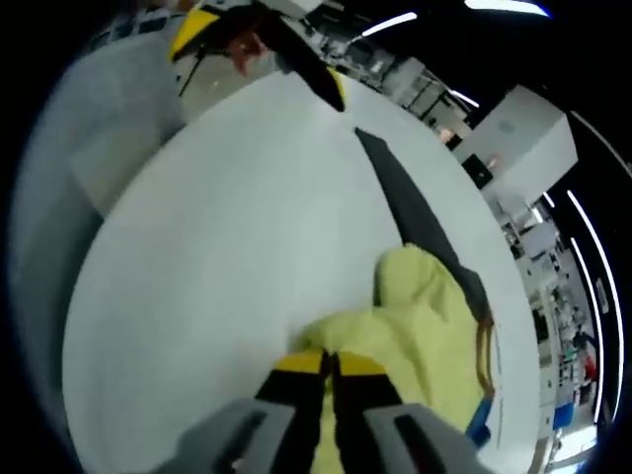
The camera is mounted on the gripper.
> Ranking the spot at (x=318, y=109) and the spot at (x=324, y=142) by distance from the camera, which comes out farther? Reply in plain English.
The spot at (x=318, y=109), I'd say.
> Q: distance between the spot at (x=318, y=109) and the spot at (x=322, y=365)? Reply in plain English.
Looks like 473 mm.
> please estimate depth for the spot at (x=322, y=365)
Reply in plain English.
The depth is 94 mm.
> Can you tell how far the spot at (x=183, y=356) is from the camera? Reply in plain English.
94 mm or so.
> Find the depth of the spot at (x=489, y=342). Reply in plain English.
The camera is 238 mm from the spot at (x=489, y=342).
> At what distance from the camera does the spot at (x=248, y=273) appear? Reply in plain English.
It's 144 mm away.
